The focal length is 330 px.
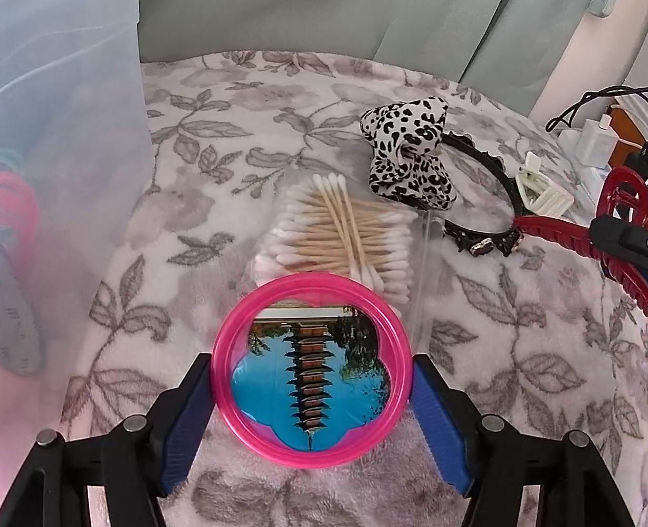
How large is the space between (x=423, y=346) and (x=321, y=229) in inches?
2.92

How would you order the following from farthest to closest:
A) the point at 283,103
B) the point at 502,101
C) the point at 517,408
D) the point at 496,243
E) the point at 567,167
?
the point at 502,101 > the point at 567,167 > the point at 283,103 > the point at 496,243 > the point at 517,408

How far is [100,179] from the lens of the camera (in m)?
0.129

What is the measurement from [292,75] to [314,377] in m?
0.304

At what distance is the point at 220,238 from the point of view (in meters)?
0.168

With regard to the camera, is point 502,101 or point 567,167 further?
point 502,101

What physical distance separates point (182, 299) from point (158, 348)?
0.089 feet

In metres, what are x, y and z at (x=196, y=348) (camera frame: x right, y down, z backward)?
(-0.057, 0.037, -0.133)

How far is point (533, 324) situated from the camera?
0.163 meters

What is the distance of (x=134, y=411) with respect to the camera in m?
0.111

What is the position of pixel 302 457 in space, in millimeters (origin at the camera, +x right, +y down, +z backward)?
(-7, 67, -98)

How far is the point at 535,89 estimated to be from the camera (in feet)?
1.059

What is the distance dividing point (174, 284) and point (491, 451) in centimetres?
14.9

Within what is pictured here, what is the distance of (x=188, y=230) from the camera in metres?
0.169

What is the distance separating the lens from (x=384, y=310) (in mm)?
111

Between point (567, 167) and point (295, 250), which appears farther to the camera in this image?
point (567, 167)

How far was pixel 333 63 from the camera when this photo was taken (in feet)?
1.005

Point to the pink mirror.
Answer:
[311, 370]
